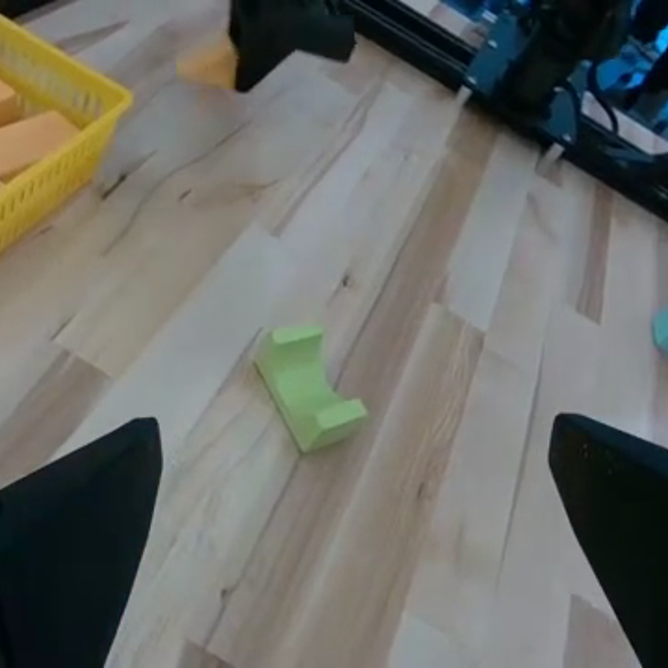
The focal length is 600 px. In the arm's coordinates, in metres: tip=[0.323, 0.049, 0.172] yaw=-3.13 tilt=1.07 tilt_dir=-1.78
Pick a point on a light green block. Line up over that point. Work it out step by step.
Light green block: pixel (321, 418)
Going straight down, the gripper lands at: (165, 648)
Offset right in the image ≈ 0.056 m
Offset up in the image ≈ 0.101 m
Image right, in the arm's axes = (cos(yaw), sin(yaw)) = (cos(-3.13), sin(-3.13)) = (-1.000, -0.012)
Image up, in the arm's axes = (-sin(yaw), cos(yaw)) = (0.012, -1.000)
Move = offset right × image right + offset up × image up = 0.056 × (-1.000, -0.012) + 0.101 × (0.012, -1.000) = (-0.055, -0.102) m
Target = tip + move = (0.323, 0.049) + (-0.055, -0.102) = (0.268, -0.053) m
Length of the move = √((-0.055)² + (-0.102)²) = 0.116 m
Lined up already (within 0.02 m)? 0.116 ≥ 0.02, so no
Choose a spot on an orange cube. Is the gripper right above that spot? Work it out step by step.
Orange cube: pixel (8, 149)
Going straight down, the gripper lands at: (165, 648)
Offset right in the image ≈ -0.124 m
Offset up in the image ≈ 0.223 m
Image right, in the arm's axes = (cos(yaw), sin(yaw)) = (cos(-3.13), sin(-3.13)) = (-1.000, -0.012)
Image up, in the arm's axes = (-sin(yaw), cos(yaw)) = (0.012, -1.000)
Move = offset right × image right + offset up × image up = -0.124 × (-1.000, -0.012) + 0.223 × (0.012, -1.000) = (0.127, -0.222) m
Target = tip + move = (0.323, 0.049) + (0.127, -0.222) = (0.450, -0.173) m
Length of the move = √(0.127² + (-0.222)²) = 0.256 m
Lined up (within 0.02 m)? 0.256 ≥ 0.02, so no
